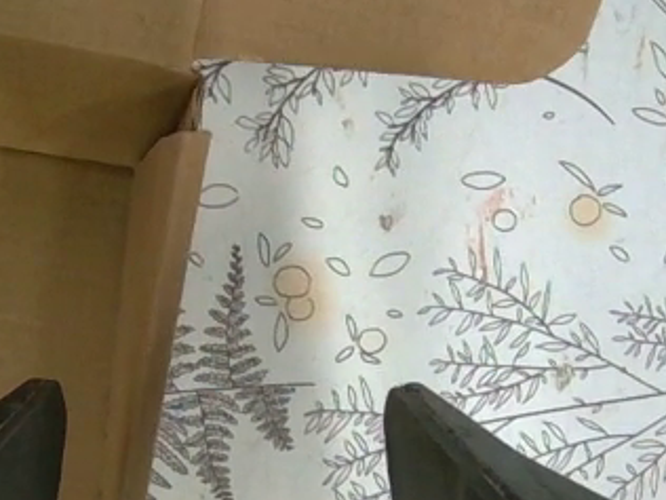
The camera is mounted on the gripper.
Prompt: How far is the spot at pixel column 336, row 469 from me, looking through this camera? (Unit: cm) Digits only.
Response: 21.9

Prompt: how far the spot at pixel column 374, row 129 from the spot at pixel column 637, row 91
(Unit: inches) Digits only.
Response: 2.8

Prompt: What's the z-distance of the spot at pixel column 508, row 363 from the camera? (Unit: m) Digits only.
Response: 0.233

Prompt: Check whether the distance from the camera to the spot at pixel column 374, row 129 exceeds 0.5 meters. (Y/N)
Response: N

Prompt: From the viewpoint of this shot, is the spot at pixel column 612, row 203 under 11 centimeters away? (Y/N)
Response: N

